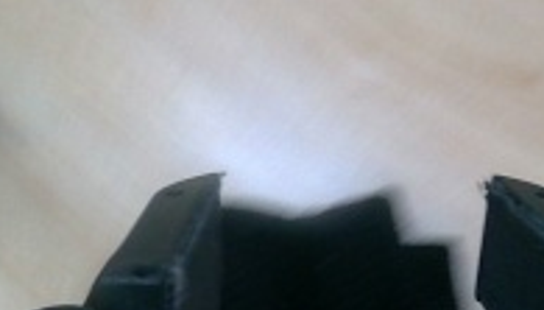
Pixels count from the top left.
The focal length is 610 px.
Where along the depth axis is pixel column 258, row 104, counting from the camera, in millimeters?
209 mm
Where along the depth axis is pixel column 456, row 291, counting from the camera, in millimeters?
154 mm
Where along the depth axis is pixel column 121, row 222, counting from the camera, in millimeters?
188 mm
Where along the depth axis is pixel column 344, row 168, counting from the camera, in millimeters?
194 mm
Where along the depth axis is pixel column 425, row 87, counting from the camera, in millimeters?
210 mm
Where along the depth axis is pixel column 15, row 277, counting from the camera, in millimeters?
180 mm
